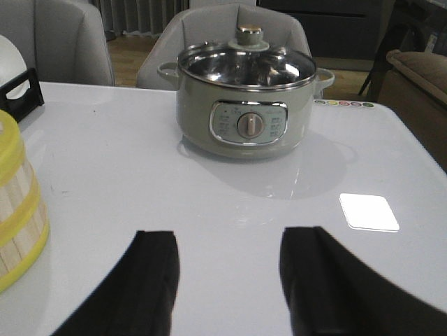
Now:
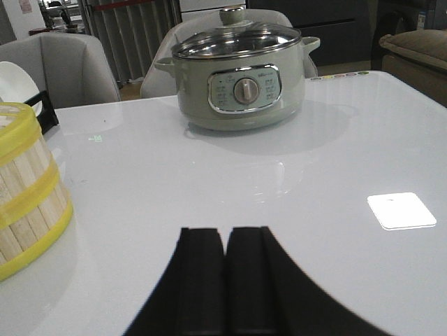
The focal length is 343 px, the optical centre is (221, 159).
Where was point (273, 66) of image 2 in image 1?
[282, 105]
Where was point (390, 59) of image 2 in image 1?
[393, 75]
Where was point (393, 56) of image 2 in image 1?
[397, 73]
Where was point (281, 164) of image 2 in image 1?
[273, 213]
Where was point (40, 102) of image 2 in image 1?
[26, 81]
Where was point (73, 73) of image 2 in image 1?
[67, 42]
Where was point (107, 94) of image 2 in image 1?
[100, 71]
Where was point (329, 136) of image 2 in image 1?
[324, 184]
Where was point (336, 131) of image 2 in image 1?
[332, 179]
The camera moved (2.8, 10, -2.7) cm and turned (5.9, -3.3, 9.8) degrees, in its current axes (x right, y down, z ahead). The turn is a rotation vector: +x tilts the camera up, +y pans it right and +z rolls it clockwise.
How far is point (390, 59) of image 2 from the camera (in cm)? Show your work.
In image 1: (393, 75)
Lens distortion: small
With the camera's turn undone = (393, 75) rotated by (-5.9, 3.3, -9.8) degrees = (400, 80)
Disparity in y = 80 - 59 = 21 px
Pixels from centre = 80 - 159 = -79 px
Depth = (focal length * move down - pixels from centre * move ahead) / disparity = (343 * 10 - (-79) * (-2.7)) / 21 = (3430 - 213.3) / 21 = 3216.7 / 21 = 153.2 cm
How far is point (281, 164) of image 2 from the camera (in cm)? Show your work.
In image 1: (273, 213)
Lens distortion: small
With the camera's turn undone = (273, 213) rotated by (-5.9, 3.3, -9.8) degrees = (306, 239)
Disparity in y = 239 - 164 = 75 px
Pixels from centre = 239 - 159 = 80 px
Depth = (focal length * move down - pixels from centre * move ahead) / disparity = (343 * 10 - 80 * (-2.7)) / 75 = (3430 - (-216)) / 75 = 3646 / 75 = 48.6 cm
